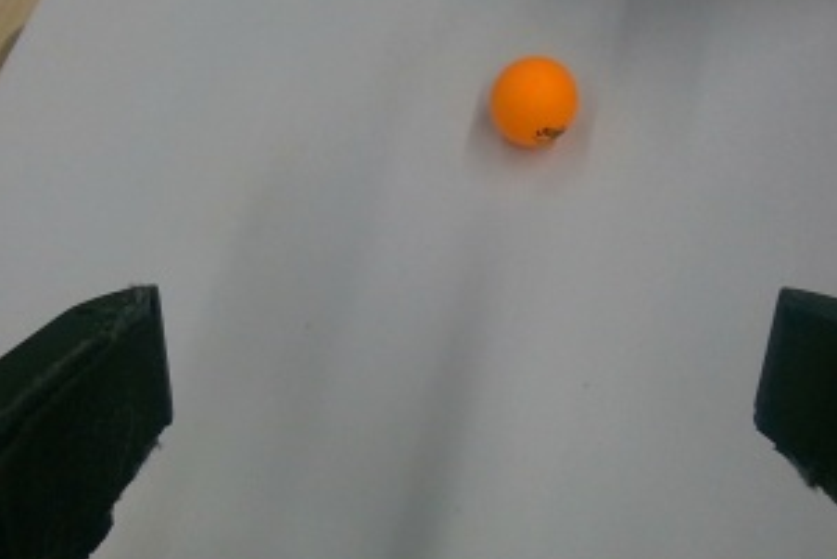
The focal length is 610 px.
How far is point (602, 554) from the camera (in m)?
0.235
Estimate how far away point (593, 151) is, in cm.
29.4
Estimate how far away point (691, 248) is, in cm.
27.0
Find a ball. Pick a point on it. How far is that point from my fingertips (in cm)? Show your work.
Where the fingertips would meet: pixel (460, 307), depth ≈ 11.4 cm
Ball: pixel (535, 101), depth ≈ 26.6 cm
Ahead = object depth - fingertip depth = 26.6 - 11.4 = 15.2 cm
Right of the fingertips ≈ 4.6 cm
Down from the fingertips ≈ -8.0 cm
Distance = √(ahead² + right² + down²) = √(15.2² + 4.6² + (-8.0)²) = 17.8 cm
